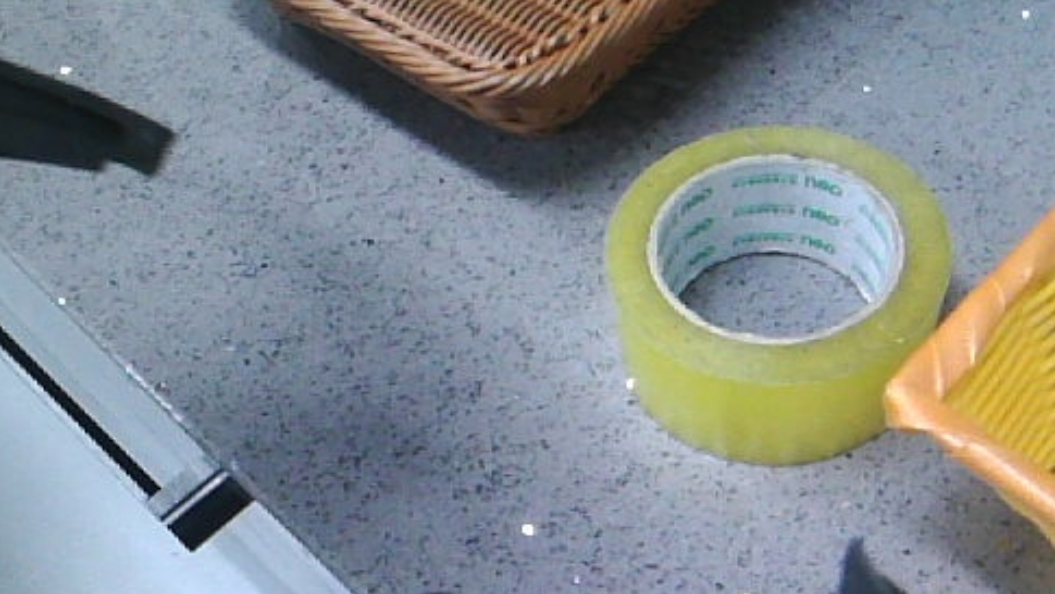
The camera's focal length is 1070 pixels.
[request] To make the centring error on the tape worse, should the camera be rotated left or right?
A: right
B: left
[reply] B
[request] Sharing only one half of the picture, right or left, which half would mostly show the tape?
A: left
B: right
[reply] B
